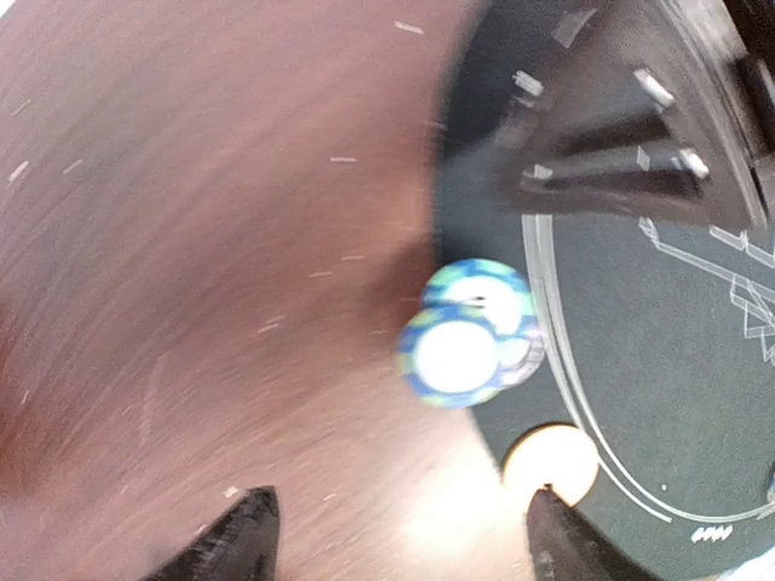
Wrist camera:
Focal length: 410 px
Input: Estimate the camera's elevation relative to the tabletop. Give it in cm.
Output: The camera is at 17.8 centimetres.
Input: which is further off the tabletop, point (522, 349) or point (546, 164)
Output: Point (546, 164) is higher.
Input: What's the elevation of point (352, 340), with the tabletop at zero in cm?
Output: Its height is 0.0 centimetres.
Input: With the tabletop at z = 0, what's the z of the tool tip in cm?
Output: The tips are 8.7 centimetres up.
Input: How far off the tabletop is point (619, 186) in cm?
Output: It's 7.9 centimetres up.
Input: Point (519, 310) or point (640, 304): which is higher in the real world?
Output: Point (519, 310) is higher.
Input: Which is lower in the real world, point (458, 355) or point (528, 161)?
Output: Point (458, 355) is lower.
